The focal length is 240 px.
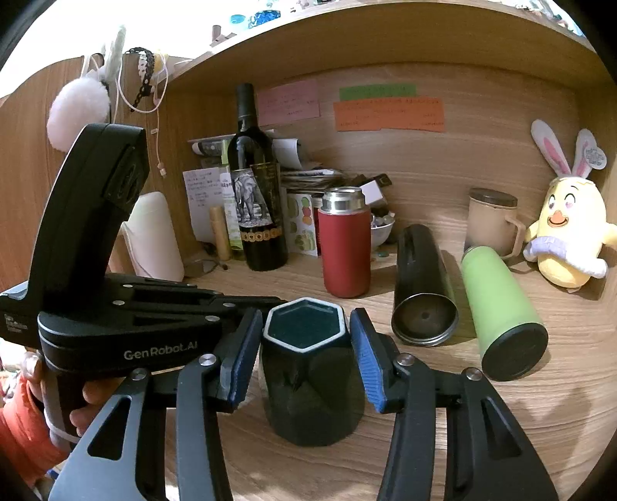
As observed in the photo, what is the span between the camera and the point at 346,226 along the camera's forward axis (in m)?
0.249

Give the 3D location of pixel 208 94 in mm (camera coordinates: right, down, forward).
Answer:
(-211, -357, 409)

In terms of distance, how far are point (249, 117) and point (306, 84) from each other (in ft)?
0.639

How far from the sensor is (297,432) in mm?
114

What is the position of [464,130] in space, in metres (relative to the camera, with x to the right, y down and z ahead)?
(0.279, -0.218, 0.300)

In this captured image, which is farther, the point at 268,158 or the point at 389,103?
the point at 389,103

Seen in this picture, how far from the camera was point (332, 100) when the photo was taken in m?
0.388

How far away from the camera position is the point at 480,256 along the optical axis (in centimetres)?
22.4

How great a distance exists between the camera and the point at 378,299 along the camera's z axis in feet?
0.919

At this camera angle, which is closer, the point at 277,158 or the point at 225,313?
the point at 225,313

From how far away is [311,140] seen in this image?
44.7 centimetres

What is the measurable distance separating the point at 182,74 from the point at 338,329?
42.3 centimetres

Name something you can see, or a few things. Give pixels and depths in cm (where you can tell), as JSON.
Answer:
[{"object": "dark hexagonal cup", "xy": [312, 370], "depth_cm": 10.2}, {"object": "tabletop", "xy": [558, 411]}]

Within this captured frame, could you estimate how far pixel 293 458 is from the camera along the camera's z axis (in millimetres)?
116

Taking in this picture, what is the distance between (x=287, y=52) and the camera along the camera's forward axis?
0.259 metres

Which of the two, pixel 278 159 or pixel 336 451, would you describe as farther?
pixel 278 159

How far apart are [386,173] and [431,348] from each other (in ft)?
1.067

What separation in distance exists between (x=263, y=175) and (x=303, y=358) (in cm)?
27.5
